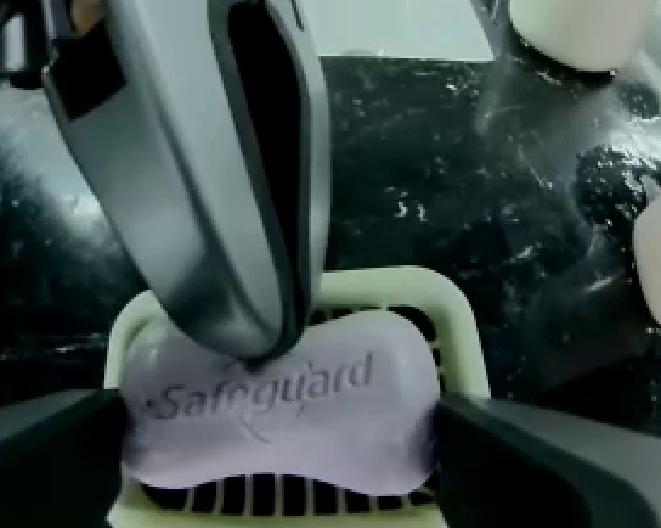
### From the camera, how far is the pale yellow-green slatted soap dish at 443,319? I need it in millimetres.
About 127 mm.

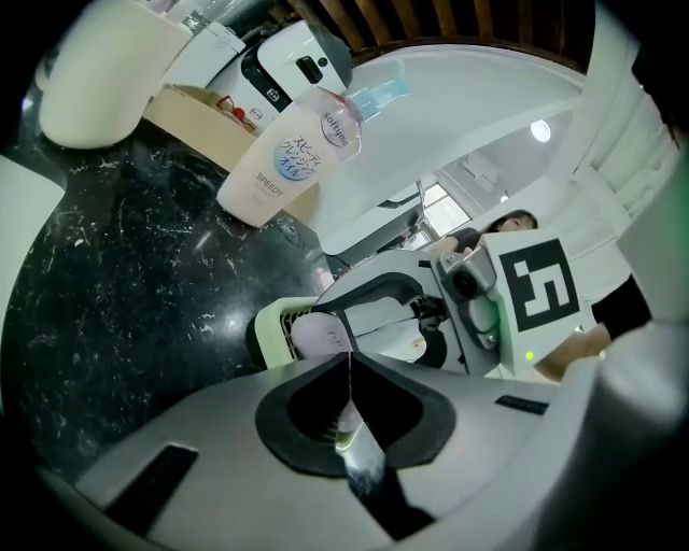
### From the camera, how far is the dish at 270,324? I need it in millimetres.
About 100 mm.

